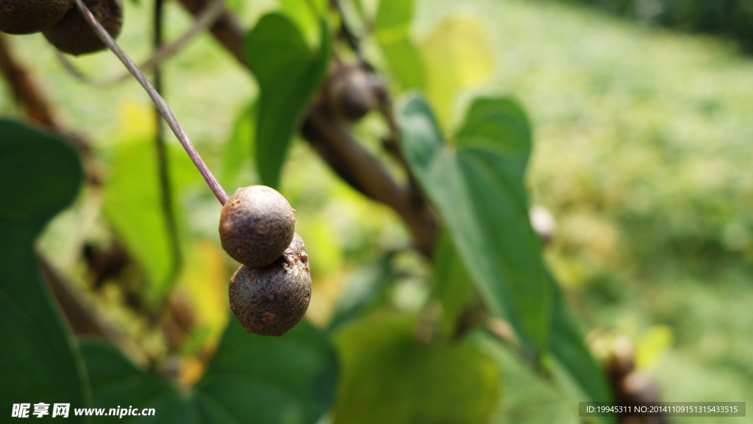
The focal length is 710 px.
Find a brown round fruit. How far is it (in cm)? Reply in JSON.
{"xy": [273, 293], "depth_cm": 13.7}
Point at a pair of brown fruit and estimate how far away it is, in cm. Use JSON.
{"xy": [264, 261], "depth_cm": 13.4}
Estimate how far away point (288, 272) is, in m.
0.14
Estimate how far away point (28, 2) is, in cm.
14.4
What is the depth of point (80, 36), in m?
0.16
